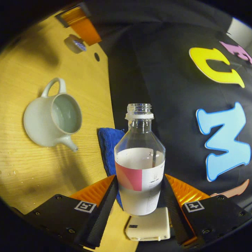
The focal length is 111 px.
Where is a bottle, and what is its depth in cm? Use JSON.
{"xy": [140, 164], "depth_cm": 9.8}
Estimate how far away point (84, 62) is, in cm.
31.3
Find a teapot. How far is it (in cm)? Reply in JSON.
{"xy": [52, 121], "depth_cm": 9.0}
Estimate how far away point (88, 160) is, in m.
0.258
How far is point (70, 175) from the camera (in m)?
0.179
